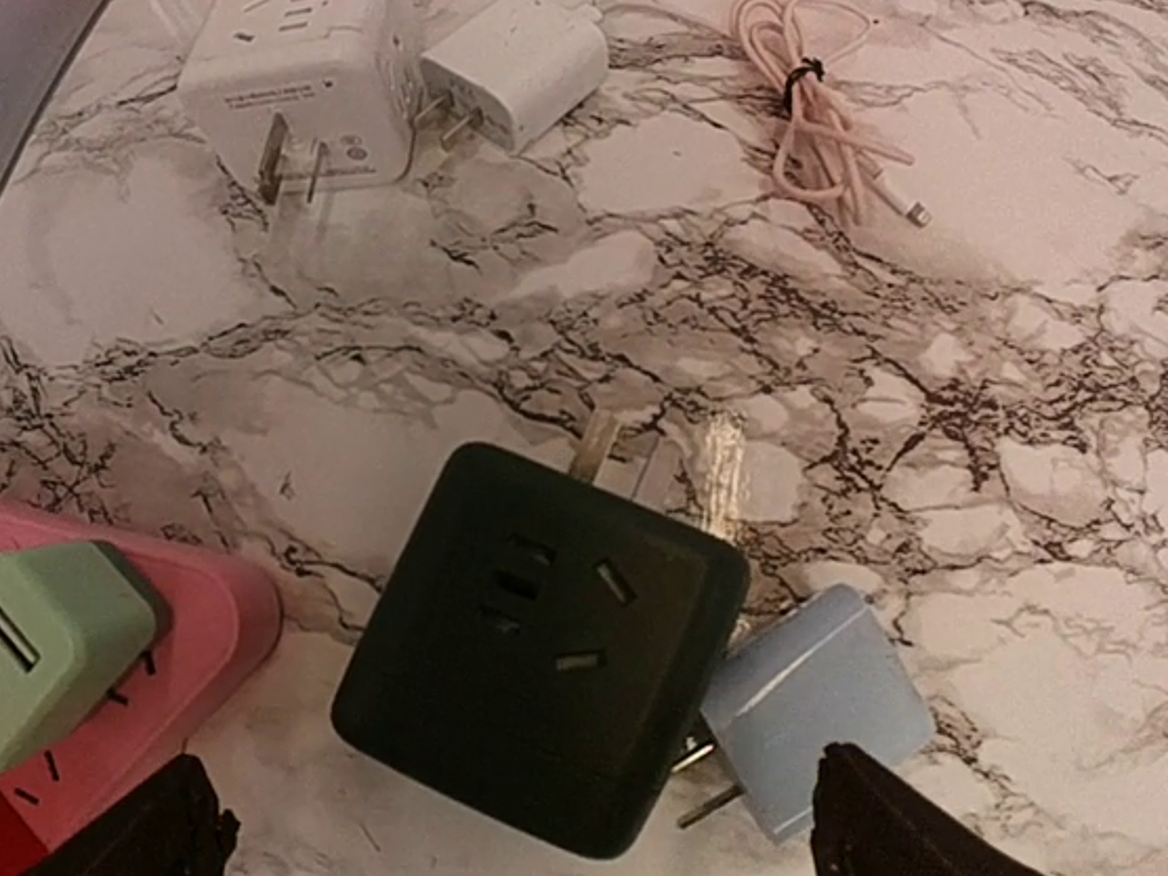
### If I drag the black cube adapter straight away from the green cube at 55,622, which way does it move in the image, right or left?
right

### If the black cube adapter were moved halfway toward the green cube at 55,622, would it then be right of the green cube at 55,622 in the camera's view?
yes

